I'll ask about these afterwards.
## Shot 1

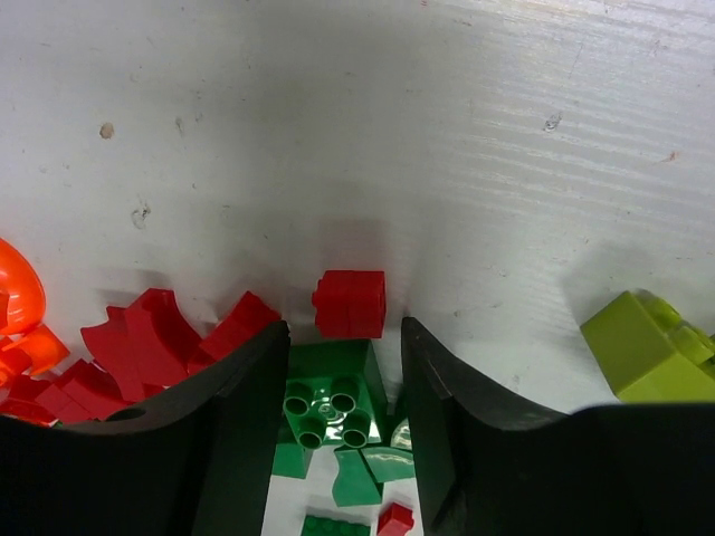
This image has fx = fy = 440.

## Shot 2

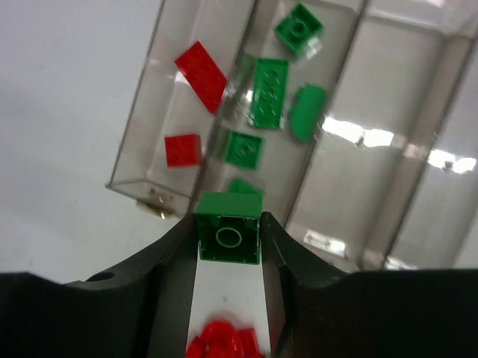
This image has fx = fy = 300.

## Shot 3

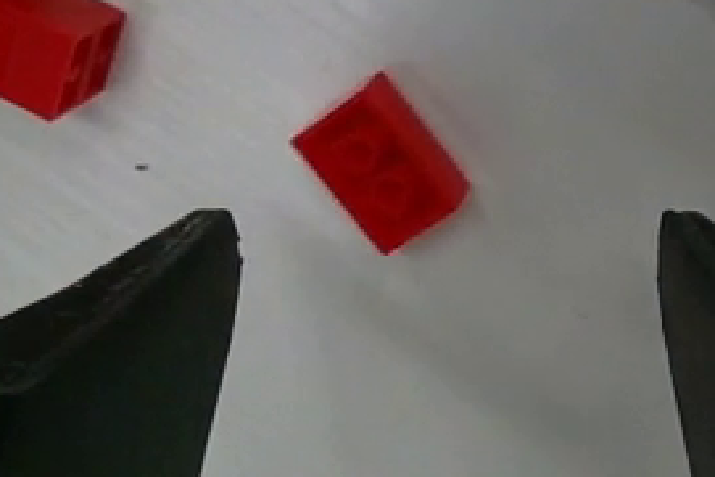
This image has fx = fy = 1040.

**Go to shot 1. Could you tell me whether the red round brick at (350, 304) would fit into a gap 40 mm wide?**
Yes.

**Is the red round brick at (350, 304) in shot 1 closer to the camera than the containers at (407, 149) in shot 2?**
Yes.

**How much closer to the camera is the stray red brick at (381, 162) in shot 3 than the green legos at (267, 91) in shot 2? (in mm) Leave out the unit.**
117

